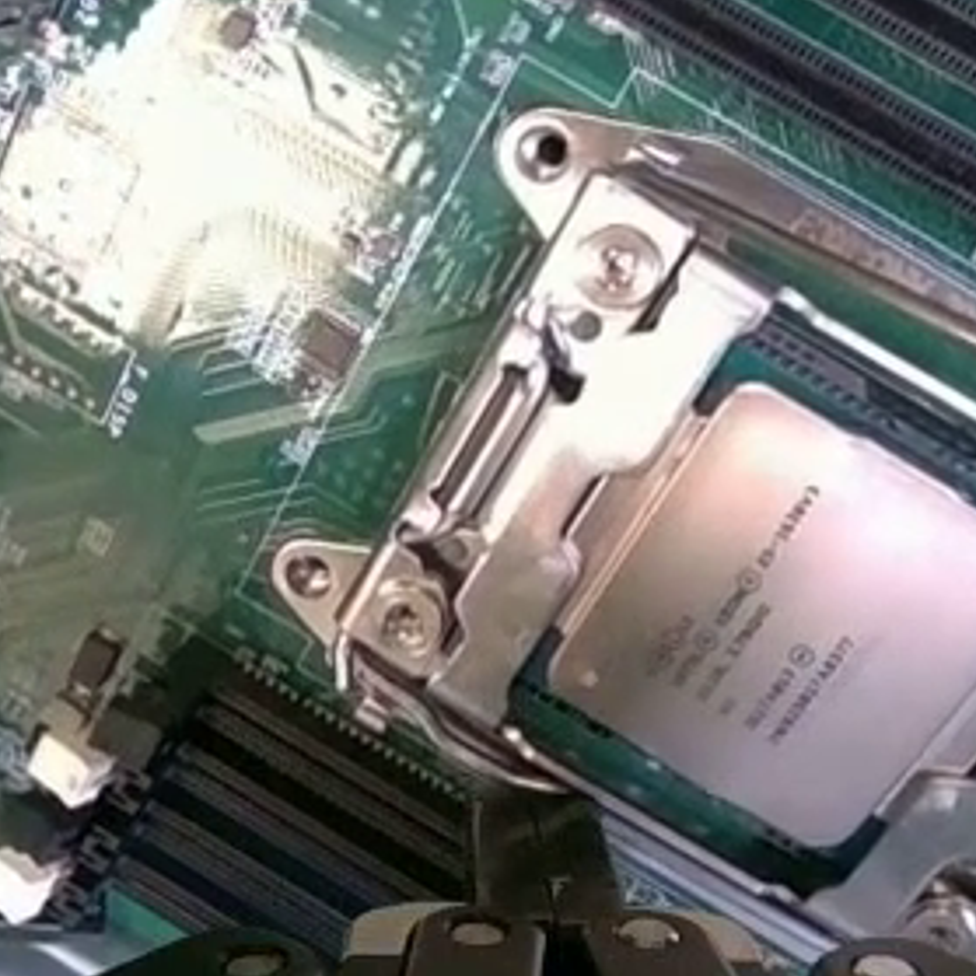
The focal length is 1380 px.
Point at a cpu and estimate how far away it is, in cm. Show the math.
Location: (809, 610)
Endpoints: (635, 517), (954, 720)
Size in pixels = sqrt((954 - 635)^2 + (720 - 517)^2) = 378 px
Real size: about 3.9 cm
Depth = focal length * real size / size in pixels = 1380 * 3.9 / 378 = 14.2 cm
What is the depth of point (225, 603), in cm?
16.9
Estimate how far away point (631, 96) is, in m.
0.138
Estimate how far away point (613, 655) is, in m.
0.150
